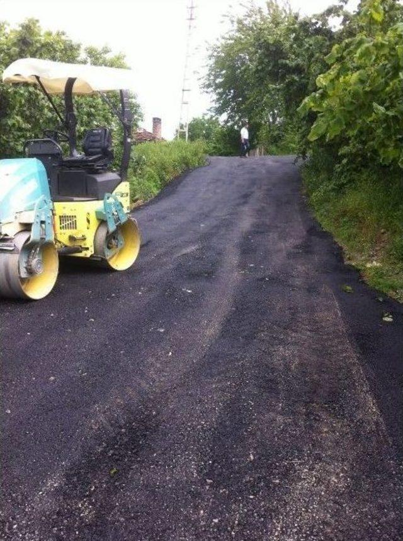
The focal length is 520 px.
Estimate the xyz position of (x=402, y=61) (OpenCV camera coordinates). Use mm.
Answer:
(1616, -1682, 4199)

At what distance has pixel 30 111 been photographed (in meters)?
10.7

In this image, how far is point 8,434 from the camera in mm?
3201

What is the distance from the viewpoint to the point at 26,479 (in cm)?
280

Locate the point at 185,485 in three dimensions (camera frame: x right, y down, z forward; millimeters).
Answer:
(-86, 1152, 2801)

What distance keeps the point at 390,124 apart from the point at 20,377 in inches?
158

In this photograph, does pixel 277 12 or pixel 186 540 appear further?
pixel 277 12

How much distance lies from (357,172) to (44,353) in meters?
9.19

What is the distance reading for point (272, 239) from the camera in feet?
31.3

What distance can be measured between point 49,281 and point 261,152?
91.3 ft

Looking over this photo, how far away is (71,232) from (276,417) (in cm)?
382

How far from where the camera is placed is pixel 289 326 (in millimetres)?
5180

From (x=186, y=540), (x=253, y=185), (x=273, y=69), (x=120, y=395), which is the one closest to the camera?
(x=186, y=540)

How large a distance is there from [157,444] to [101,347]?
1.53 m

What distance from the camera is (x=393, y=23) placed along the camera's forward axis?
8703 mm

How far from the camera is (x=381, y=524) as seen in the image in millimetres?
2578

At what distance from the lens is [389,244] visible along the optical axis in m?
8.14

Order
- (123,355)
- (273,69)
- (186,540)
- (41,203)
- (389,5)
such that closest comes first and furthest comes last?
1. (186,540)
2. (123,355)
3. (41,203)
4. (389,5)
5. (273,69)

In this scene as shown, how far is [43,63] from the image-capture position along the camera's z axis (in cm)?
589

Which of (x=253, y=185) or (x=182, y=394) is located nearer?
(x=182, y=394)

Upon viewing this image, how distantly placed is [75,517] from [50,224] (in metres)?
3.80

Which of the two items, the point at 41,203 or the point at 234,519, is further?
the point at 41,203

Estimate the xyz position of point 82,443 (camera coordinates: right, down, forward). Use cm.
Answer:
(-71, 104, 313)
